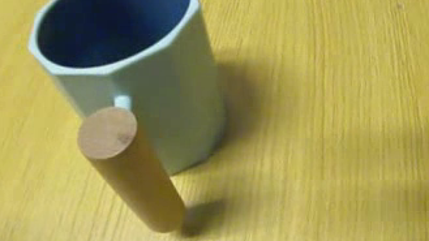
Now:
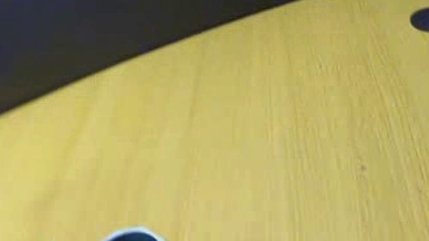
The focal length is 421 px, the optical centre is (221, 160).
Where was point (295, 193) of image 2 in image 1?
[317, 9]
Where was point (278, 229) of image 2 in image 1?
[292, 39]
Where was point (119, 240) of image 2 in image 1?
out of view
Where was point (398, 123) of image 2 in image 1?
out of view
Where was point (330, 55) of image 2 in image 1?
out of view
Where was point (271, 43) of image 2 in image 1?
out of view
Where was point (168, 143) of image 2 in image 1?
out of view
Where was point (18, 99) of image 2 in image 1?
out of view
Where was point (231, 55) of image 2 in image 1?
out of view
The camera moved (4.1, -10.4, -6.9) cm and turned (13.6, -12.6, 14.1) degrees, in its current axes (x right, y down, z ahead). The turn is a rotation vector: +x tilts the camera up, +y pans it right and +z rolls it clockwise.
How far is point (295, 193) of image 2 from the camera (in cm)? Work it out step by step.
Match in image 1: (317, 9)
Lens distortion: too large to triangulate
Estimated depth: about 34.1 cm
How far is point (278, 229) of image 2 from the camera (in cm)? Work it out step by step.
Match in image 1: (292, 39)
Lens distortion: too large to triangulate
Estimated depth: about 32.6 cm
